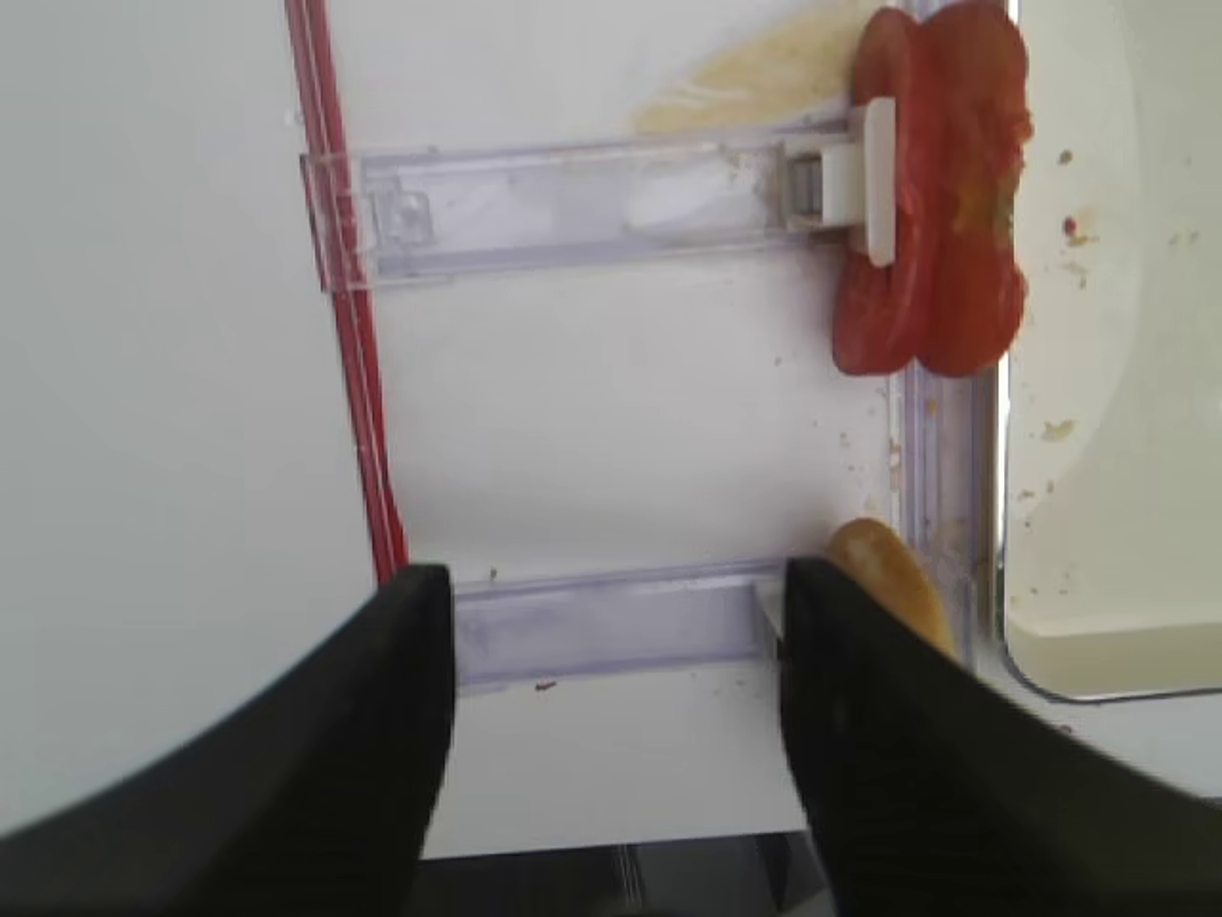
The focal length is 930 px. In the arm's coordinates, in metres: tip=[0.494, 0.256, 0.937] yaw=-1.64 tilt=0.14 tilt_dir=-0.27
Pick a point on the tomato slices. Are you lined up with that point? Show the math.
Tomato slices: at (938, 191)
Where the gripper would land: (596, 375)
Offset right in the picture ≈ 0.081 m
Offset up in the picture ≈ 0.054 m
Picture right, in the arm's axes = (cos(yaw), sin(yaw)) = (cos(-1.64), sin(-1.64)) = (-0.069, -0.998)
Picture up, in the arm's axes = (-sin(yaw), cos(yaw)) = (0.998, -0.069)
Move = offset right × picture right + offset up × picture up = 0.081 × (-0.069, -0.998) + 0.054 × (0.998, -0.069) = (0.048, -0.085) m
New position = tip + move = (0.494, 0.256) + (0.048, -0.085) = (0.542, 0.171) m
Length of the move = √(0.048² + (-0.085)²) = 0.098 m
Lined up (within 0.02 m)? 0.098 ≥ 0.02, so no
